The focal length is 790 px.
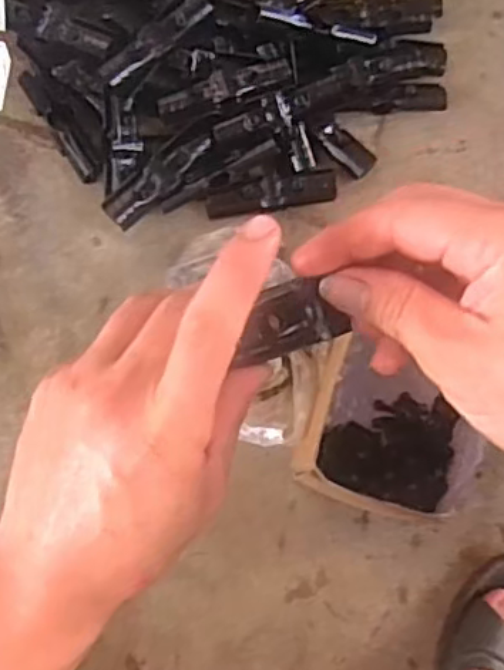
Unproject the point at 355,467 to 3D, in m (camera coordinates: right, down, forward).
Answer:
(0.094, 0.120, 0.740)

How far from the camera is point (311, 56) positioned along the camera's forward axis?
0.801m

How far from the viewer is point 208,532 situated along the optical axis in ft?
2.398

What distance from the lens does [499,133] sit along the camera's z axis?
0.874m

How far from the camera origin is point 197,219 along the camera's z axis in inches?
31.25

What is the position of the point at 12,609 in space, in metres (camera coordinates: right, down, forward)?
(-0.092, 0.105, 0.307)

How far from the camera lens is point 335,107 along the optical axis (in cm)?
78.5

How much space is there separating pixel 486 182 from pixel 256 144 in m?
0.251

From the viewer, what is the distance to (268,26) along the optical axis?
78.7 cm

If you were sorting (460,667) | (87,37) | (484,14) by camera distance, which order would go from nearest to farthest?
(460,667) → (87,37) → (484,14)

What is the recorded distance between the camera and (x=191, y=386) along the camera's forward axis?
0.946 feet

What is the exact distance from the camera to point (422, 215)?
29.6cm

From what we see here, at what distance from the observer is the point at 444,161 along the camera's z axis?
2.790 feet

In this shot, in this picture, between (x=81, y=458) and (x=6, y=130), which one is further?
(x=6, y=130)

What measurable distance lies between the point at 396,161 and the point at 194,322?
60.2cm

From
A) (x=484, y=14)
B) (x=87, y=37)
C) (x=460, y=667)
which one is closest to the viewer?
(x=460, y=667)

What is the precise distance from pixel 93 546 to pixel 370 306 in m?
0.143

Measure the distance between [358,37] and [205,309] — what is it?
0.618 meters

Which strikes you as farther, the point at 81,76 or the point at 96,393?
the point at 81,76

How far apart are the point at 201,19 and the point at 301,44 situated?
105mm

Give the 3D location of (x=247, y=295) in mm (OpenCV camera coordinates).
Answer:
(-2, -15, 286)

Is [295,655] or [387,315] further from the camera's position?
[295,655]

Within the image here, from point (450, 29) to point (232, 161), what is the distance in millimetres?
312
